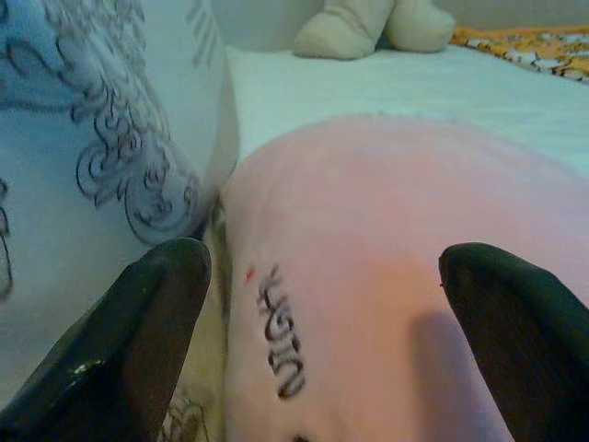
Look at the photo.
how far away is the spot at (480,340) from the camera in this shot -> 8.7 cm.
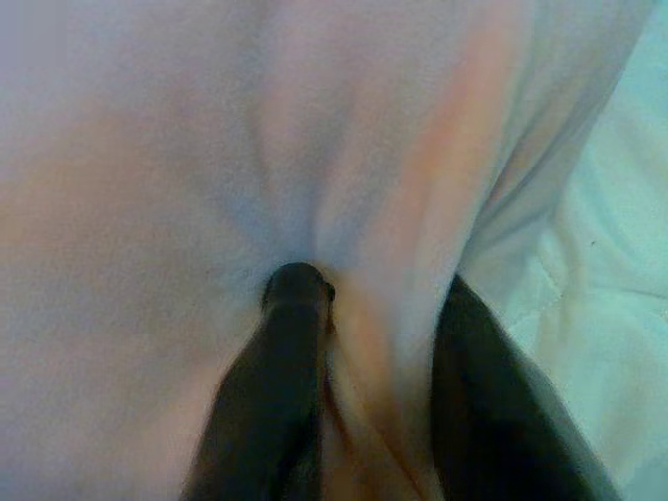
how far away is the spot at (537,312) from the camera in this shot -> 12.7 cm.
